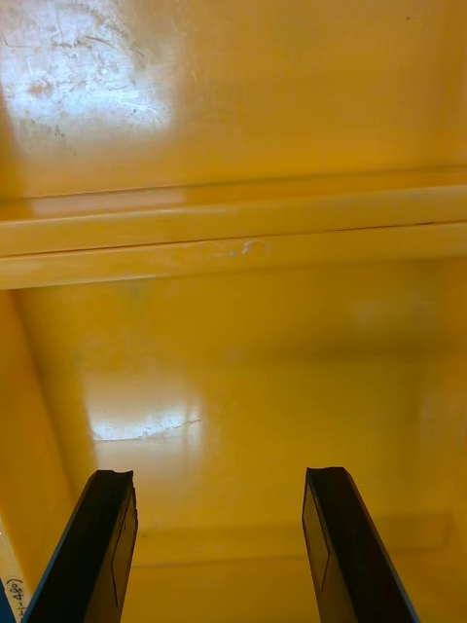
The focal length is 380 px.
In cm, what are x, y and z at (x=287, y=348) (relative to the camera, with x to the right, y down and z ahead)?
(4.2, 3.1, 25.2)

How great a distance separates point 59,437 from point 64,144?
0.658 feet

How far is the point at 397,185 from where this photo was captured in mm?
170

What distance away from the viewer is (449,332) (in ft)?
0.814

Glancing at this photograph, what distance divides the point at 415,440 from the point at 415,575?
0.118m

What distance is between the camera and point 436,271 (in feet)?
0.767

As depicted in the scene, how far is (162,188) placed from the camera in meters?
0.218

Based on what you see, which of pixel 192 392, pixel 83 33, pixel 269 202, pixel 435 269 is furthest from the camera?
pixel 192 392

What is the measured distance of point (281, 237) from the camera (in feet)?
0.534

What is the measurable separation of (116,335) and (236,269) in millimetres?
117

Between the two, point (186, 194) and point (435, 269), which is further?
point (435, 269)

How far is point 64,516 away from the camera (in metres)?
0.287

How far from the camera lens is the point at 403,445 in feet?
0.916

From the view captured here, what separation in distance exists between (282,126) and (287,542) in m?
0.314

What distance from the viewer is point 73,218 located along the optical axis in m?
0.159

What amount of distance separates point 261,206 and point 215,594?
30.9 centimetres

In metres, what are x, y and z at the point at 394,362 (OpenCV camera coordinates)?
(0.114, 0.040, 0.256)

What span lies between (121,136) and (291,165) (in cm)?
9.5

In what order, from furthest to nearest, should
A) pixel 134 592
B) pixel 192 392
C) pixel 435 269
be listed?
pixel 134 592 → pixel 192 392 → pixel 435 269

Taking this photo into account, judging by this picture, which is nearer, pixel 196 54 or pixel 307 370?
pixel 196 54

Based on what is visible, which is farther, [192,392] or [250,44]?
[192,392]

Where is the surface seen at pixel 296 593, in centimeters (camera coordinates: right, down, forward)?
(5.7, 23.0, 29.9)

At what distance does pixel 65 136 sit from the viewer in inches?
8.24
